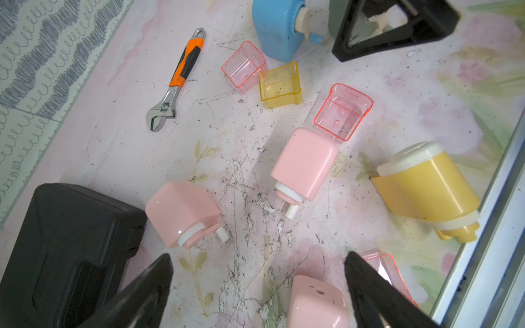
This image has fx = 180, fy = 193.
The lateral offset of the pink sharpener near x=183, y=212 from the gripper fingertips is 9.0 cm left.
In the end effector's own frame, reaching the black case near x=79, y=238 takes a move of 25.7 cm left, 12.6 cm down and 12.4 cm forward.
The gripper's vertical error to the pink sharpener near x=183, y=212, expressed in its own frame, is 6.3 cm down.
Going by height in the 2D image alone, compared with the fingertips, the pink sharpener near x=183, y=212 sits higher.
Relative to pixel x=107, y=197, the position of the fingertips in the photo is lower.
